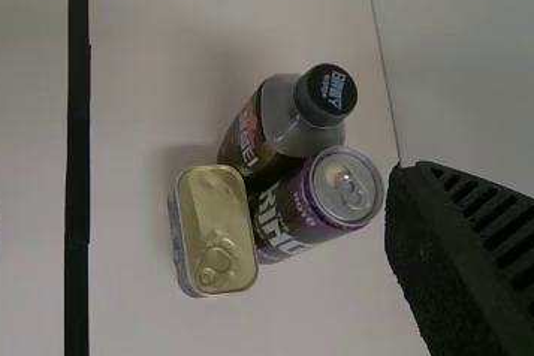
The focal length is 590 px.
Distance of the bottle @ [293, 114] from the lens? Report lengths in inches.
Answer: 15.9 in.
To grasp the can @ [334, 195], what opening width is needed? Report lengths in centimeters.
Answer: 5.1 cm.
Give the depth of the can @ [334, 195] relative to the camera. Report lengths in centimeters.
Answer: 37.8 cm.
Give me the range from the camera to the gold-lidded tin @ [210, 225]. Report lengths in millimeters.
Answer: 451 mm.
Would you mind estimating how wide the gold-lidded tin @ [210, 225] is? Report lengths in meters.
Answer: 0.062 m.
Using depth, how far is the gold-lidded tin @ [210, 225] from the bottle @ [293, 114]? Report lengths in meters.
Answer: 0.112 m.
